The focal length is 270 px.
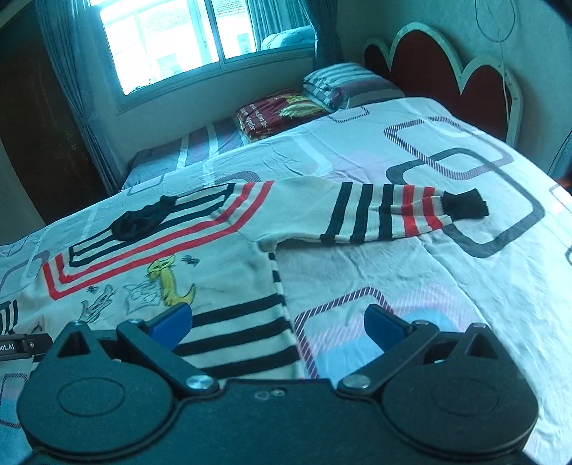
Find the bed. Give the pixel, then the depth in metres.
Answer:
[447, 286], 0.272 metres

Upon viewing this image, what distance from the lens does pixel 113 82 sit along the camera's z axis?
1.446m

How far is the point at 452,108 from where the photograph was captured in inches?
45.11

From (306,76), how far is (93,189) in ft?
6.435

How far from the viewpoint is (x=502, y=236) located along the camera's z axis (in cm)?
29.6

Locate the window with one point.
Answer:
(186,39)

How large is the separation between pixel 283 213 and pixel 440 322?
0.276 metres

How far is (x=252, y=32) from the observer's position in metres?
2.396

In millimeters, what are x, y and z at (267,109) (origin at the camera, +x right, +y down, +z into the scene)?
(-72, -798, 1446)

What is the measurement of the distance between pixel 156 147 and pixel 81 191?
2.756 ft

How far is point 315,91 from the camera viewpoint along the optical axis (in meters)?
1.551

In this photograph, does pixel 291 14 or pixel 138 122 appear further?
pixel 291 14

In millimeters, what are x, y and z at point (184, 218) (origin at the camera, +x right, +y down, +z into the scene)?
(-174, -47, 465)

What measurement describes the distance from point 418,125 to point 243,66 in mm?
1640

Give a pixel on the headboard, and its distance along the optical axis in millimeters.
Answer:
[447,68], 1030 millimeters

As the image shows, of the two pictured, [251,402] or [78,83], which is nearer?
[251,402]

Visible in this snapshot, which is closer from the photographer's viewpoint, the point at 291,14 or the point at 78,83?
the point at 78,83

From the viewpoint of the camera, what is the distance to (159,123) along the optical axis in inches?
68.87

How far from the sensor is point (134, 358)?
7.2 centimetres

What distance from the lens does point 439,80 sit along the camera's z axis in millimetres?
1133
